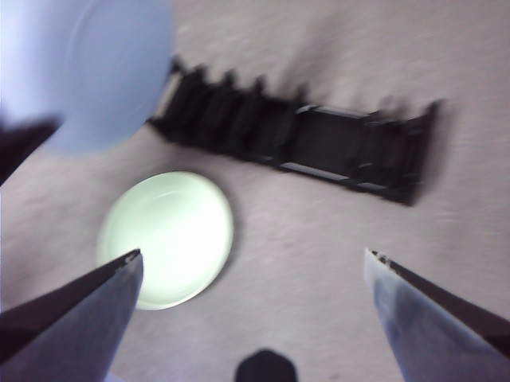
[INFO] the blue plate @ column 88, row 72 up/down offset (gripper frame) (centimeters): up 5.6
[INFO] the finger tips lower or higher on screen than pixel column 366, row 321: higher
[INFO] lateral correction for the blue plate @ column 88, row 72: left
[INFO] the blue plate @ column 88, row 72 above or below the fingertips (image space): above
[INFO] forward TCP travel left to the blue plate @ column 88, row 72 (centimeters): 18.6
